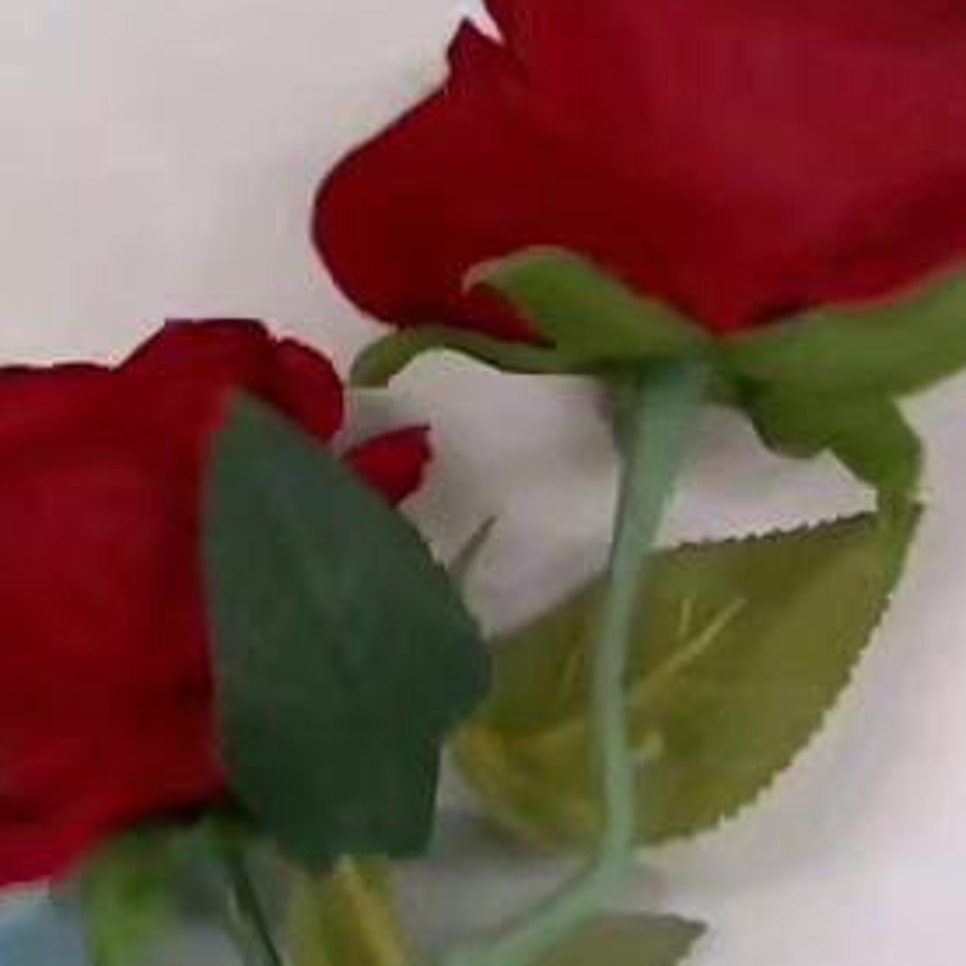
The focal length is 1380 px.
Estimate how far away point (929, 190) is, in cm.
13.8
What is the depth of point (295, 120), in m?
0.222
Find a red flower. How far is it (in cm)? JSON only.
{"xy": [33, 593], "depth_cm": 16.3}
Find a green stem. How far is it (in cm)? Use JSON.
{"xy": [243, 911], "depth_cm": 21.2}
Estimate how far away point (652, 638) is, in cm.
19.0
